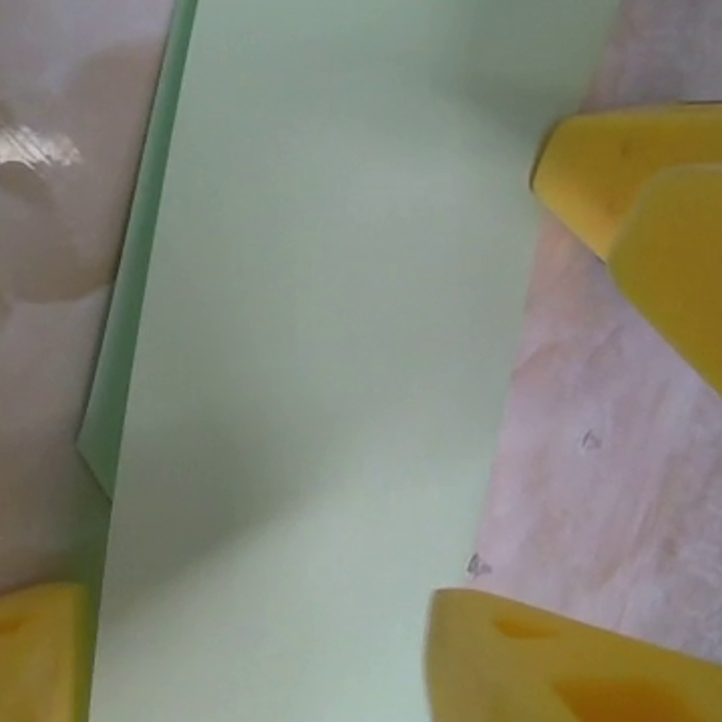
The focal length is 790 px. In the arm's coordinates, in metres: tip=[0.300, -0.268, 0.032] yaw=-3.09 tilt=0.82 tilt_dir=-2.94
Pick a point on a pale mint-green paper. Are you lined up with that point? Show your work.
Pale mint-green paper: pixel (403, 15)
Spot straight below the gripper: (172, 566)
Gap right in the picture ≈ 0.043 m
Gap up in the picture ≈ 0.069 m
Picture right, in the arm's axes = (cos(yaw), sin(yaw)) = (cos(-3.09), sin(-3.09)) = (-0.999, -0.052)
Picture up, in the arm's axes = (-sin(yaw), cos(yaw)) = (0.052, -0.999)
Move = gap right × picture right + gap up × picture up = 0.043 × (-0.999, -0.052) + 0.069 × (0.052, -0.999) = (-0.039, -0.071) m
Goal = tip + move = (0.300, -0.268) + (-0.039, -0.071) = (0.261, -0.339) m
Length of the move = √((-0.039)² + (-0.071)²) = 0.081 m
Lined up (within 0.02 m)? 0.081 ≥ 0.02, so no
